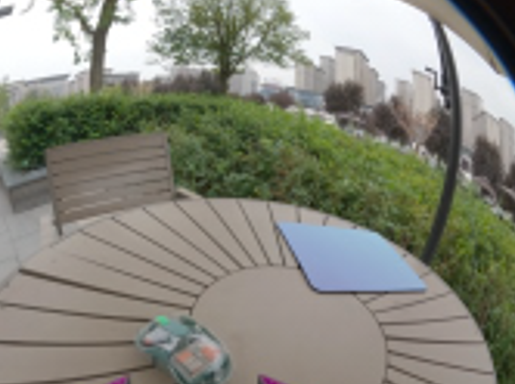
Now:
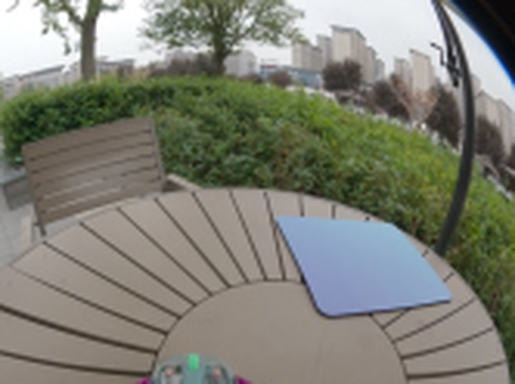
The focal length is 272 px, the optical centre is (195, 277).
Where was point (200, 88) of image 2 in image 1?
[204, 106]
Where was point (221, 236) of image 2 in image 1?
[233, 233]
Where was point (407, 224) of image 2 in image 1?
[398, 240]
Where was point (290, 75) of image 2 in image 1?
[291, 97]
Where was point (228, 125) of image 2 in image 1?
[230, 144]
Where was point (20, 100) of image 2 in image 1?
[30, 106]
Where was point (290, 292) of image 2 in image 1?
[288, 274]
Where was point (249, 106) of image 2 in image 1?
[252, 127]
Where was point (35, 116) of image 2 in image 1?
[45, 122]
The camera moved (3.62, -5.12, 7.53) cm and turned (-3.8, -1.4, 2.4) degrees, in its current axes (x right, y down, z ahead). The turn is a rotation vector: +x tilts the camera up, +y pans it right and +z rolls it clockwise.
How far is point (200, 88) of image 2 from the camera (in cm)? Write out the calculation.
In image 1: (204, 106)
Lens distortion: too large to triangulate
Estimated depth ≈ 284.1 cm
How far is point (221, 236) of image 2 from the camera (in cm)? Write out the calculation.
In image 1: (233, 233)
Lens distortion: small
Corrected for the turn = (233, 233) rotated by (3.8, 1.4, -2.4) degrees = (238, 212)
Parallax in y = 212 - 236 = -24 px
Pixels from centre = 212 - 277 = -65 px
Depth = (focal length × move down - pixels from centre × move ahead) / parallax = (272 × (-5.12) - (-65) × 7.53) / (-24) = (-1392.64 - (-489.45)) / (-24) = -903.19 / (-24) = 37.6 cm
